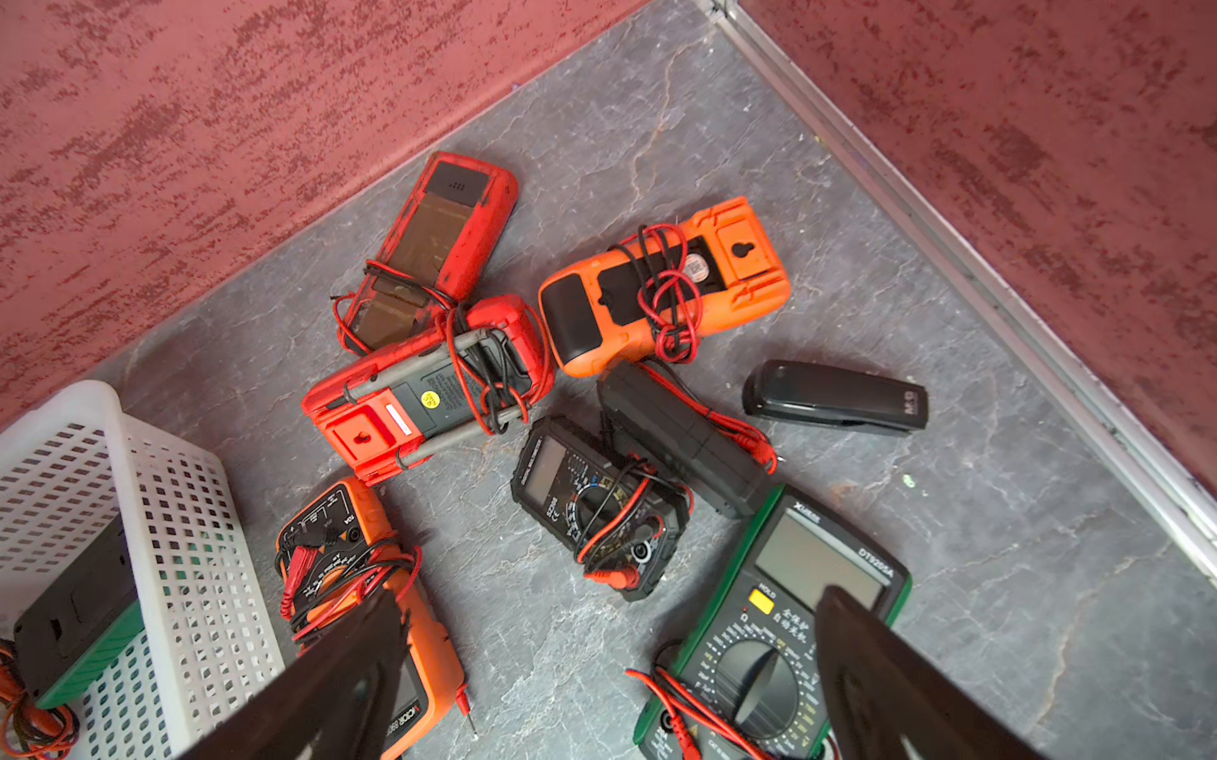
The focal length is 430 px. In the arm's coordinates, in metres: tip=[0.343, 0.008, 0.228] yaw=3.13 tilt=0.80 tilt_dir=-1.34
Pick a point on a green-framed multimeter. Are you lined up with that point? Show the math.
Green-framed multimeter: at (790, 624)
Going straight down, the gripper lands at: (670, 555)
Gap right in the image ≈ 0.065 m
Gap up in the image ≈ -0.033 m
Image right, in the arm's axes = (cos(yaw), sin(yaw)) = (cos(3.13), sin(3.13)) = (-1.000, 0.012)
Image up, in the arm's axes = (-sin(yaw), cos(yaw)) = (-0.012, -1.000)
Move = gap right * image right + gap up * image up = 0.065 * (-1.000, 0.012) + (-0.033) * (-0.012, -1.000) = (-0.065, 0.034) m
Goal = tip + move = (0.343, 0.008) + (-0.065, 0.034) = (0.278, 0.042) m
Distance to move = sqrt((-0.065)^2 + 0.034^2) = 0.073 m
Lined up (within 0.02 m)? 0.073 >= 0.02, so no
